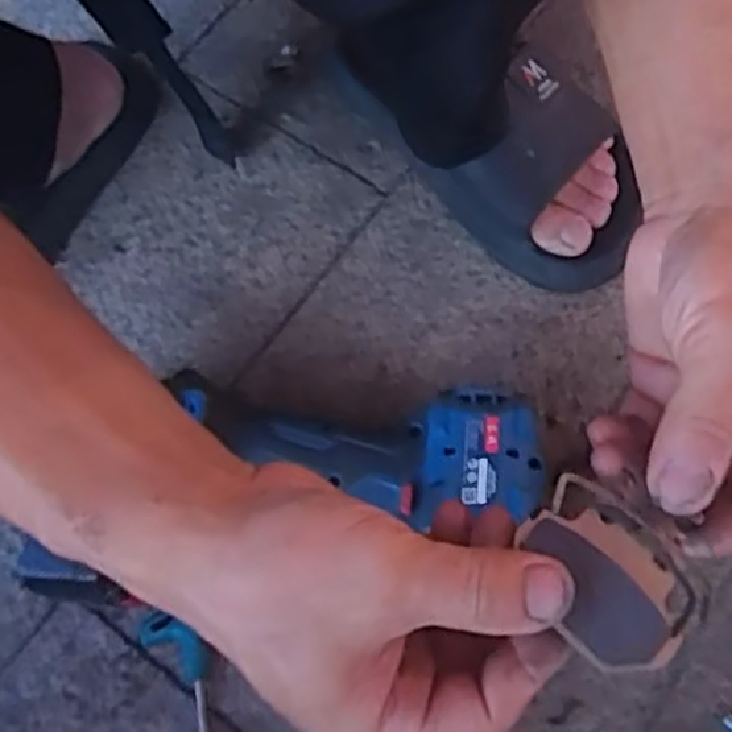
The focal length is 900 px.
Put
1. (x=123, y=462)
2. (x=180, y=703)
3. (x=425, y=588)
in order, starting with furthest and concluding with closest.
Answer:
(x=180, y=703) → (x=123, y=462) → (x=425, y=588)

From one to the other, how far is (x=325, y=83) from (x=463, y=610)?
448 mm

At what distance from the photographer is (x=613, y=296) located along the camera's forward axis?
530 millimetres

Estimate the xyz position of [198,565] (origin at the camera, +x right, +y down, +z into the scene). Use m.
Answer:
(-0.045, 0.055, 0.273)

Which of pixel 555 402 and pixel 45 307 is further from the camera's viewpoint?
pixel 555 402

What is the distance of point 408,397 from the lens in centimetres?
54.1

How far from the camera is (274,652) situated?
10.60 inches

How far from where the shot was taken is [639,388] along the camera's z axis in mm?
334

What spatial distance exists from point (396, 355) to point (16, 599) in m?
0.246

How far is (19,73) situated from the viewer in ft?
1.789

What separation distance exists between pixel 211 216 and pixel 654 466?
15.90 inches

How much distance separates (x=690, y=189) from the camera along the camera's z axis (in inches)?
11.83

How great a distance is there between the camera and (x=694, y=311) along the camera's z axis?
0.915 ft

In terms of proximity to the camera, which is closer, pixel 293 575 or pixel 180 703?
pixel 293 575

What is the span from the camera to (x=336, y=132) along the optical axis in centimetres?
61.2

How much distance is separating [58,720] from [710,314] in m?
0.412

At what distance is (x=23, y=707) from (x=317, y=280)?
277 mm

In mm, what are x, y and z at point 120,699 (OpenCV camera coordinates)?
(-123, 171, 519)

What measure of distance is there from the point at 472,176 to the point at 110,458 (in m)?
0.312

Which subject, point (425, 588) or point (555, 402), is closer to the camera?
point (425, 588)

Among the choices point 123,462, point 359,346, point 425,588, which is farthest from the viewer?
point 359,346

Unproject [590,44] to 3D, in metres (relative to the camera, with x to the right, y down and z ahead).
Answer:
(0.157, -0.226, 0.595)

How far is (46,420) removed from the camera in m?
0.294
